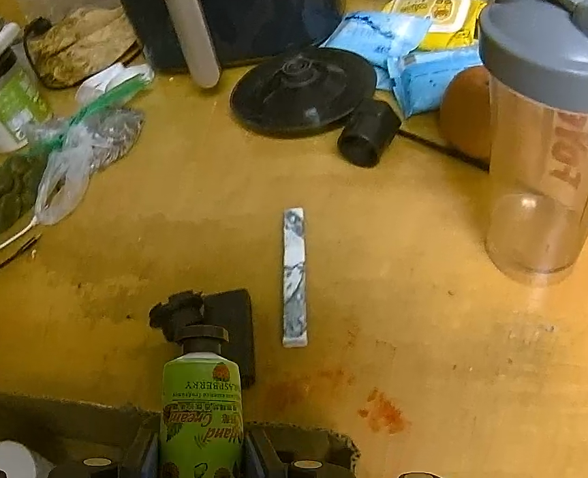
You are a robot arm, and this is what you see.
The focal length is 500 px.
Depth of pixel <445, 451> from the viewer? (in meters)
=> Maybe 0.270 m.
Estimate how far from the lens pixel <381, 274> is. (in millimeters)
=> I'd estimate 361 mm.
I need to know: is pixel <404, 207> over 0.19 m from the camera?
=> yes
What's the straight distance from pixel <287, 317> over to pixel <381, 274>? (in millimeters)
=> approx 75 mm
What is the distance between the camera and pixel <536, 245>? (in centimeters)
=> Looks like 30.4 cm.
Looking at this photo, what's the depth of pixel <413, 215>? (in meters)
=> Maybe 0.392 m.
